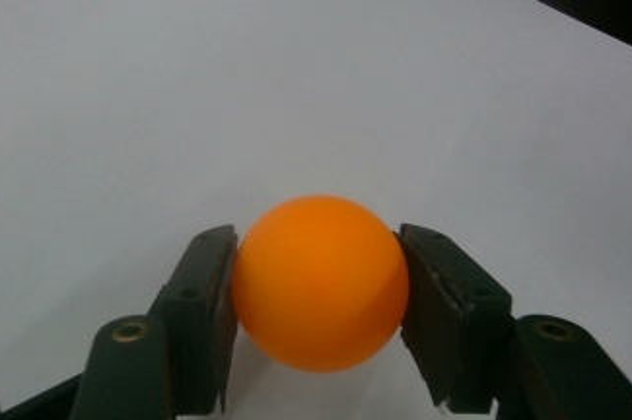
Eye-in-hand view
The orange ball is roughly 34mm across.
